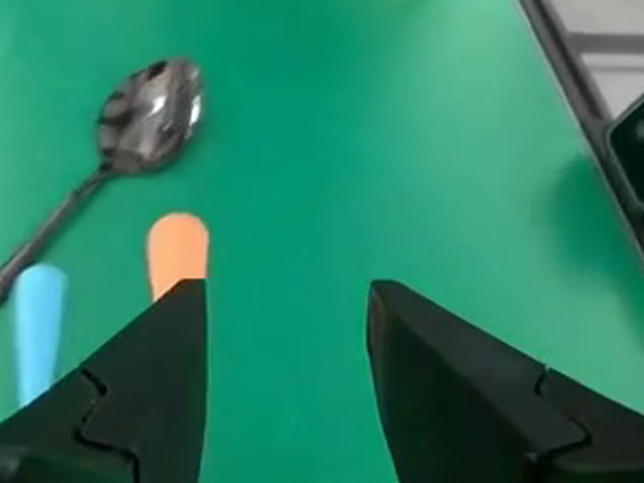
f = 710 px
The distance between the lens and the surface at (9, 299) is 233 mm.
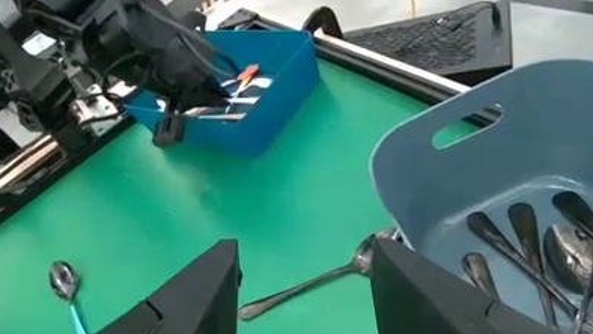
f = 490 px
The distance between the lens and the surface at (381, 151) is 394 mm.
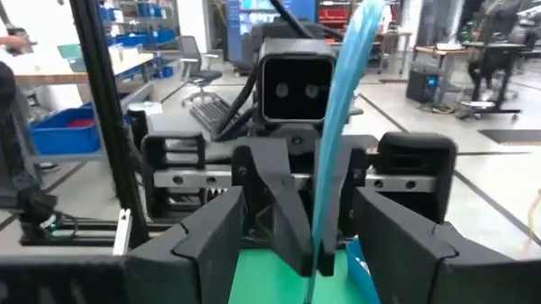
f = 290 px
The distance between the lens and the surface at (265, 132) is 197 mm.
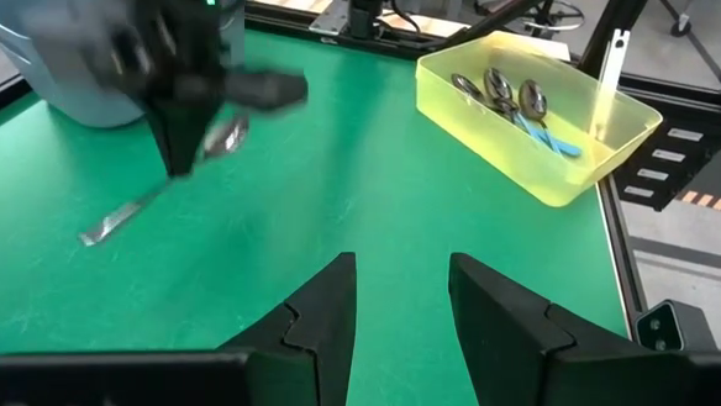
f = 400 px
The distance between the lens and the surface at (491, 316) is 77 mm.
